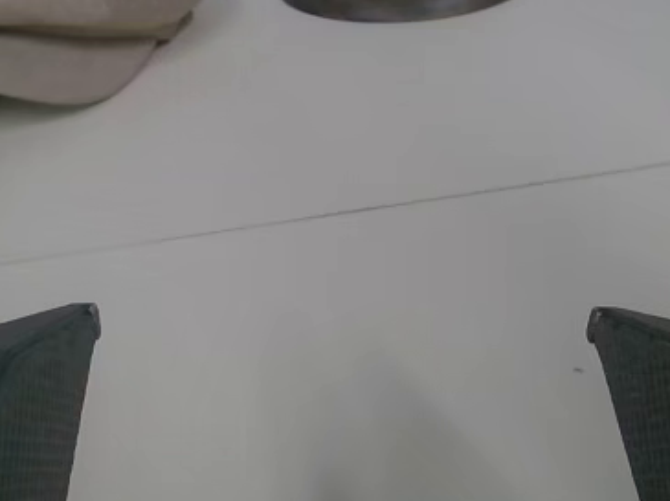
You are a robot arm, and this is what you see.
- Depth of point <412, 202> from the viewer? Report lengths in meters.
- Its depth is about 0.265 m.
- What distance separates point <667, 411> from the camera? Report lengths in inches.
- Maybe 3.4 in.
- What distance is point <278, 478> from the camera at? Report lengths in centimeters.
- 17.1 cm, roughly.
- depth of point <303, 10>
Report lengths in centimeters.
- Point <303, 10> sits about 44.7 cm away.
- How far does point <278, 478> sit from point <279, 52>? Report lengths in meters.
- Just about 0.277 m.
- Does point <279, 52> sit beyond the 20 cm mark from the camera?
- yes
